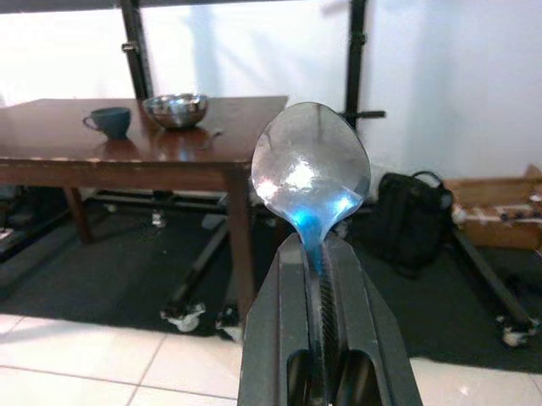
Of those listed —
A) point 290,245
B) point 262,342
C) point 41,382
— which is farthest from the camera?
point 41,382

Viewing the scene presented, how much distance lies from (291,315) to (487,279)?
1.20 metres

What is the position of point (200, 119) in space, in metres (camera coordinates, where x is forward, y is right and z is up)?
(0.844, -0.174, 0.197)

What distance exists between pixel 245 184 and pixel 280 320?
0.59 meters

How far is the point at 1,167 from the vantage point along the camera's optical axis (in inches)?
28.47

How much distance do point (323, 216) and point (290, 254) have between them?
23 millimetres

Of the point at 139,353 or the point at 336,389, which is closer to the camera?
the point at 336,389

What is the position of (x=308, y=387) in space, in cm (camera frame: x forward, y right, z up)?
(6.8, 0.8, -3.8)

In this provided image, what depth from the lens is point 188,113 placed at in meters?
0.82

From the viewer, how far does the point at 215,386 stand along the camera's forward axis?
91.2cm

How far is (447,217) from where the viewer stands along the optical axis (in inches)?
50.21

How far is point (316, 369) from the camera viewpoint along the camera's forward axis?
0.07 meters

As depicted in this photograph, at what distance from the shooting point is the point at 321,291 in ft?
0.26

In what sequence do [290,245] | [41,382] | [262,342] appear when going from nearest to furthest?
[262,342], [290,245], [41,382]

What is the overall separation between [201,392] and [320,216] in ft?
3.15

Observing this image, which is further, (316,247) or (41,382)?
(41,382)

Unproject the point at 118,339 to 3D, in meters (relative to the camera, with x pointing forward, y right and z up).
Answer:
(1.069, -0.475, -0.439)

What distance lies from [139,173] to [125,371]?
0.63 meters

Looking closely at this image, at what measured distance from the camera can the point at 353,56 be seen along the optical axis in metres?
1.21

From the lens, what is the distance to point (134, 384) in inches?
36.73

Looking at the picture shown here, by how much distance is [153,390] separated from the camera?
3.001 ft

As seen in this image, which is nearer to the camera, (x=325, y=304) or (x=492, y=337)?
(x=325, y=304)

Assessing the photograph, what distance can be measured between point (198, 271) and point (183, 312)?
0.15 meters
